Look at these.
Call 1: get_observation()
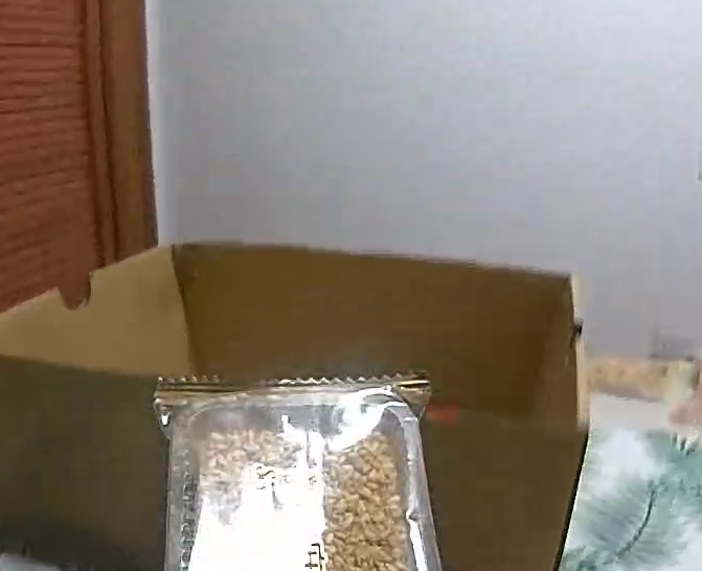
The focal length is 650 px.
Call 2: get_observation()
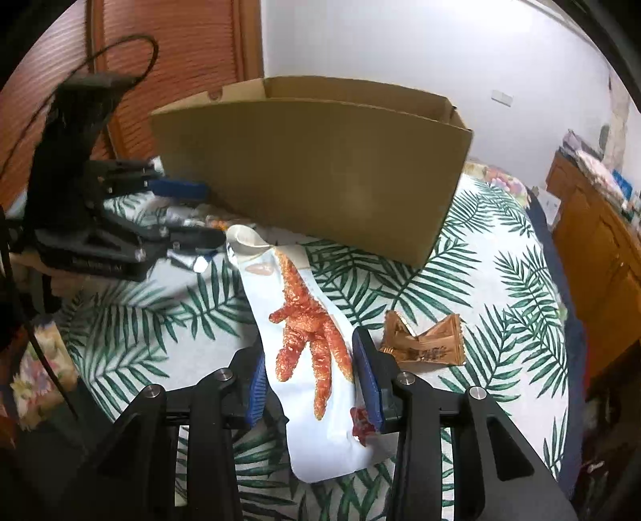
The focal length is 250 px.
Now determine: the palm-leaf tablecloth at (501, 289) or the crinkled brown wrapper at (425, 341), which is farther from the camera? palm-leaf tablecloth
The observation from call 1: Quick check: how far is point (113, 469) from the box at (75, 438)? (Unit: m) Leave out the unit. 0.023
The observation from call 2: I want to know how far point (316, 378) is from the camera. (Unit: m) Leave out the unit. 0.096
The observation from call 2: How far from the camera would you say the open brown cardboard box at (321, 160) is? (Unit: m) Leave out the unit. 0.163
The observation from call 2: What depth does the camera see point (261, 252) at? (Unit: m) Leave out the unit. 0.140
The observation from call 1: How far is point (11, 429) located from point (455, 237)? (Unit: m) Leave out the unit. 1.905
